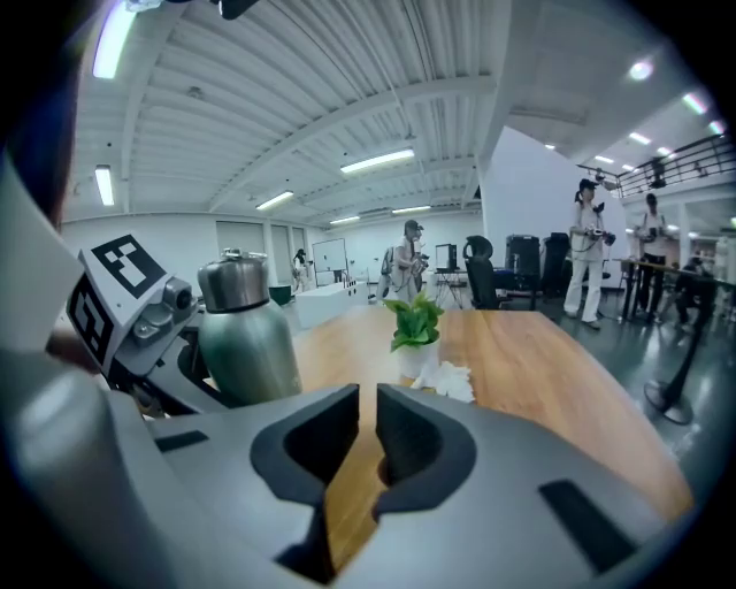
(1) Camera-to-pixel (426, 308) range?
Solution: About 34.3 cm
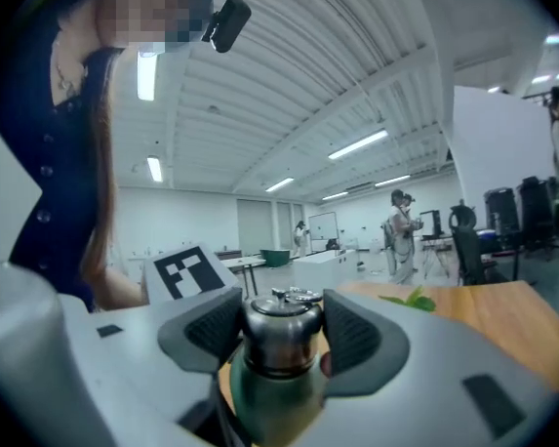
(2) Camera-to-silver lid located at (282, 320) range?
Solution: About 7.0 cm
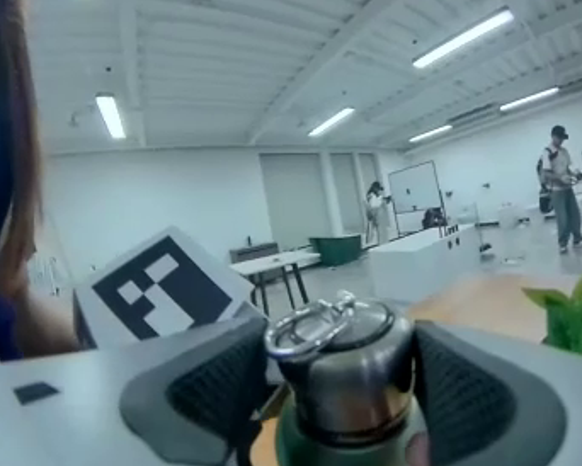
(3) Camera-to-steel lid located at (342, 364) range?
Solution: About 6.9 cm
